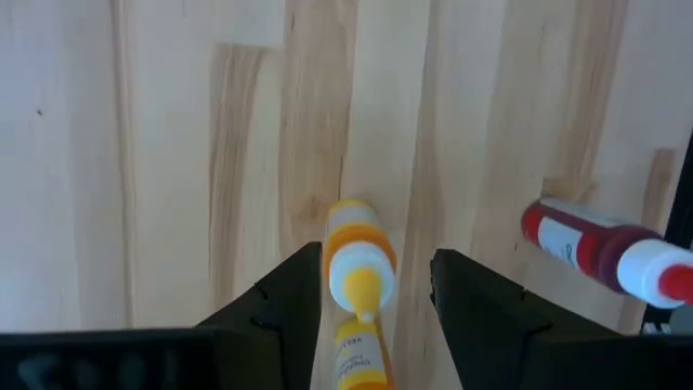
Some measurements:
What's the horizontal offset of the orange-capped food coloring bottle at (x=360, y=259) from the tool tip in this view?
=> 0.006m left, more or less.
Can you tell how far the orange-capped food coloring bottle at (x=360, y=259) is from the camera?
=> That's 0.142m.
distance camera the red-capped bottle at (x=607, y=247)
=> It's 0.167m away.
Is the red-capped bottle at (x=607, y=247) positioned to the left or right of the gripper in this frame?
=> From what I can see, right.
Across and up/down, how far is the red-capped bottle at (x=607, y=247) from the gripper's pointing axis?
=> It's 0.114m right and 0.024m down in the gripper's frame.
